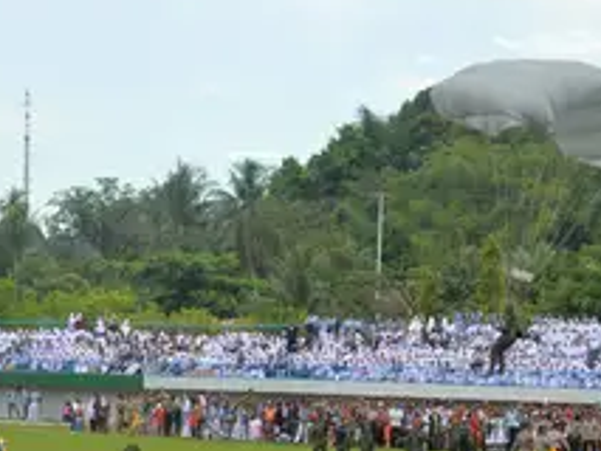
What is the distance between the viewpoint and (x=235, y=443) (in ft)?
250

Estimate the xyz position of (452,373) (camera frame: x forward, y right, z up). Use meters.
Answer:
(78.05, 5.47, -5.34)

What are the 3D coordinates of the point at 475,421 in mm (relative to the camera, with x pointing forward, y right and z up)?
(69734, 5622, -6324)

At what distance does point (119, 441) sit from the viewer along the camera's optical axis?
248 ft

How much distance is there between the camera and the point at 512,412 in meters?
72.5

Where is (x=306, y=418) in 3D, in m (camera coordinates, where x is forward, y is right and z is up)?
(79.44, 0.21, -7.06)

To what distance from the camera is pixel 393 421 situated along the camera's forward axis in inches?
2969

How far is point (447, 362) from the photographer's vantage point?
259 ft

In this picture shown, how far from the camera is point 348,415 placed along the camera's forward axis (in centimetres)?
7142

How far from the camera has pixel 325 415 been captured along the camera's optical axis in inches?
2471

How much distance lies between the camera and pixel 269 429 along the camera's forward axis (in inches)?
3127

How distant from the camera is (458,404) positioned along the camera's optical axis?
76.5 m
